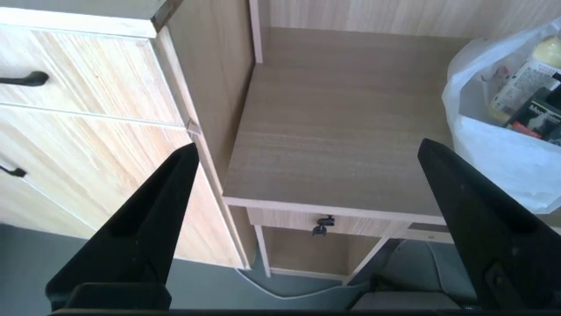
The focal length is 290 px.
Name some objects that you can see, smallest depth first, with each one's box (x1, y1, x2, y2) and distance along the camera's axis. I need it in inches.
1. light wooden cabinet: [0, 0, 257, 269]; 14.2 in
2. white plastic bag: [442, 18, 561, 214]; 15.6 in
3. black product package: [506, 88, 561, 139]; 17.9 in
4. yellowish plastic bottle: [489, 36, 561, 123]; 18.3 in
5. light wooden cabinet: [224, 0, 561, 283]; 22.7 in

